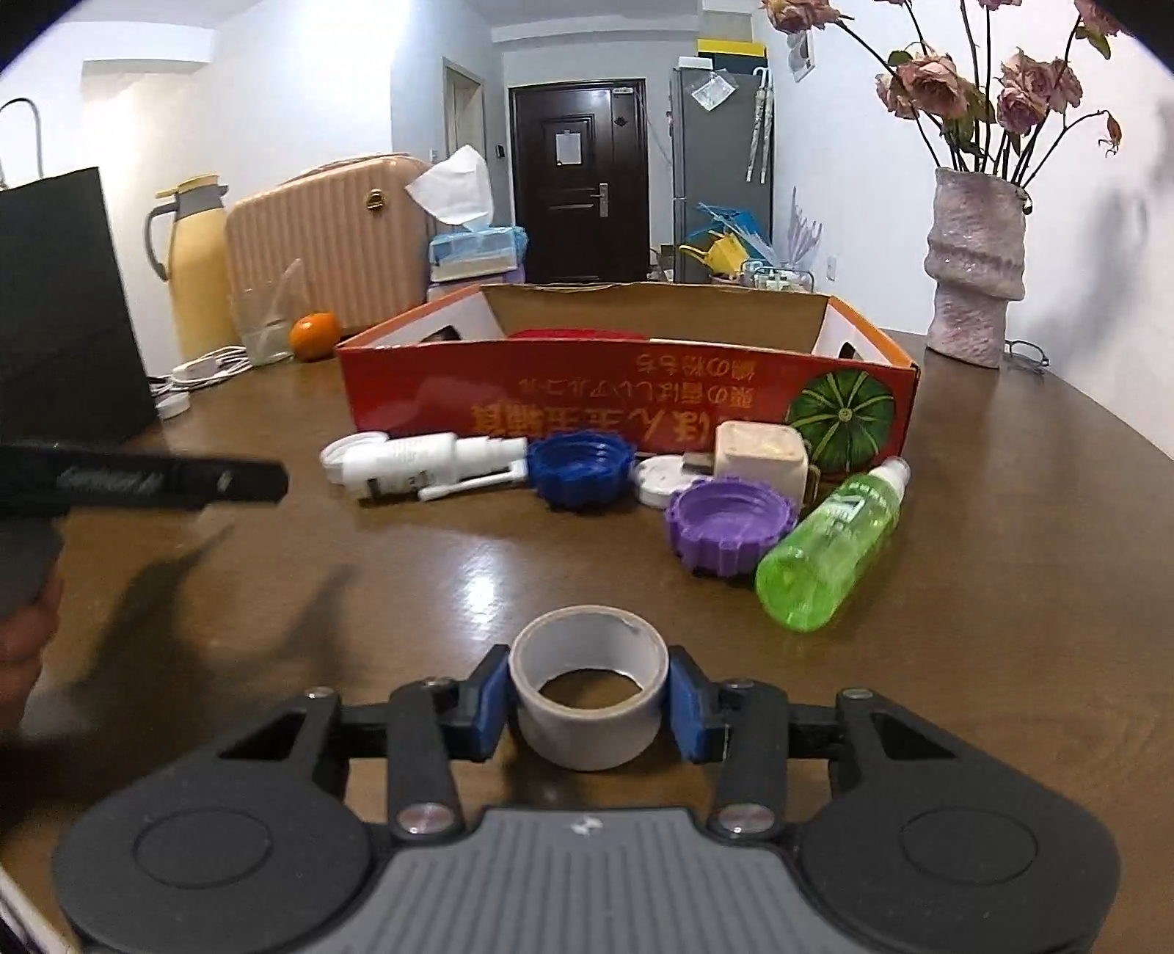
Operator: Compared to the tape roll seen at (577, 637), does the green bottle lie to the left or the right in this wrist-camera image?
Robot: Right
Operator: Picture-wise, does getting the tape roll to the white plastic container seen at (405, 465) require moving it down or up?
Robot: Up
Operator: Does the tape roll measure narrower than 4.8cm?
Robot: Yes
